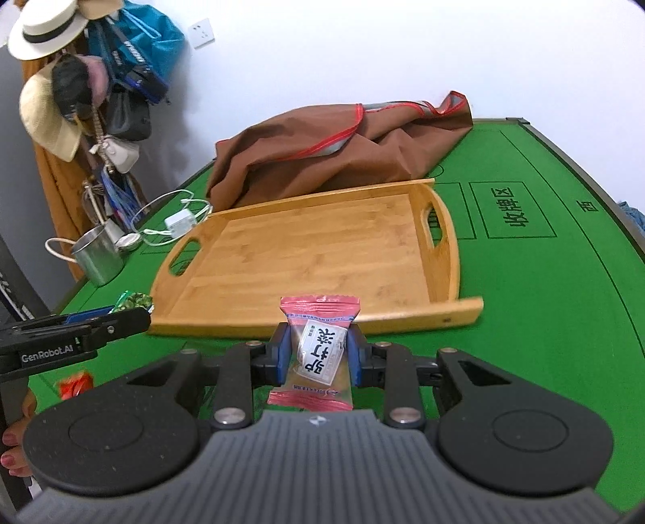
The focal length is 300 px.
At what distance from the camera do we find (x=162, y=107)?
36.73 inches

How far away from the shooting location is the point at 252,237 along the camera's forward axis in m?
0.429

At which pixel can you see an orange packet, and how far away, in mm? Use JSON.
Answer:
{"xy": [75, 383], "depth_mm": 212}

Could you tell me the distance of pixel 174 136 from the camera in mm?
1004

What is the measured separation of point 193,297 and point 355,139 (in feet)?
1.053

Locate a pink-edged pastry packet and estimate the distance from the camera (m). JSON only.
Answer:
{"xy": [319, 350], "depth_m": 0.134}

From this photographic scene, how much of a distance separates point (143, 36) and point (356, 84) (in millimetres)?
695

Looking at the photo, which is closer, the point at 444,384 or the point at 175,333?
the point at 444,384

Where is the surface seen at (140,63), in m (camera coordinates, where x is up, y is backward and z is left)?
(0.538, -0.596, 0.490)

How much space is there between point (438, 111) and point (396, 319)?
57.1cm

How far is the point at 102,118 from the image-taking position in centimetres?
64.2

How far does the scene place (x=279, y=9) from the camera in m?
0.643

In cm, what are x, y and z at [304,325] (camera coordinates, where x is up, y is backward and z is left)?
(-3.3, -14.1, 0.6)

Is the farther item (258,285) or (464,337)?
(258,285)

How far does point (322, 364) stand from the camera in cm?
13.2

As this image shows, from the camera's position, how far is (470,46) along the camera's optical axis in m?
0.576

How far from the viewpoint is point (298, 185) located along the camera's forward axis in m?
0.455

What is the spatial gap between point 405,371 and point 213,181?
50.3 cm

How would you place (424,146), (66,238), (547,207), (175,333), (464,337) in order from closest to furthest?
(464,337) → (175,333) → (547,207) → (424,146) → (66,238)
